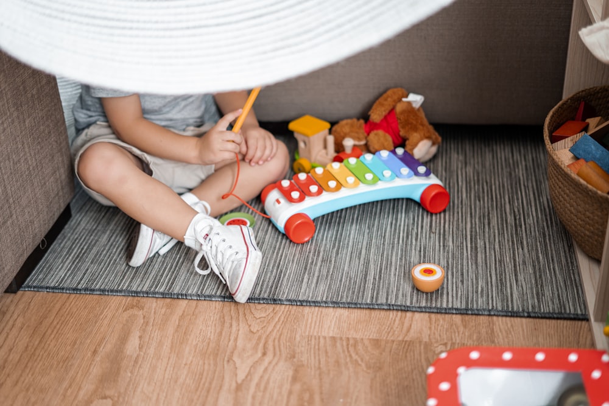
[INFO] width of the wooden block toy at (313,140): 0.06 metres
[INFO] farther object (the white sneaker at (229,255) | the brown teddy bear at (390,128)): The brown teddy bear
